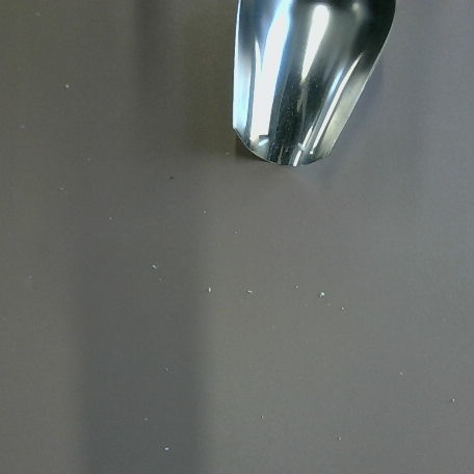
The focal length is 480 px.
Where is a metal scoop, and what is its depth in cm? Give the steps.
Position in the image: (306, 54)
Endpoints: (234, 80), (365, 83)
Apparent size = sqrt((365 - 234)^2 + (83 - 80)^2) = 131 px
Actual size: about 8.5 cm
Distance = focal length * actual size / apparent size = 480 * 8.5 / 131 = 31.1 cm
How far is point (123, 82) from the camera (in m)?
0.34
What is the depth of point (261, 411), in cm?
34.8
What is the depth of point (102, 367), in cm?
34.7
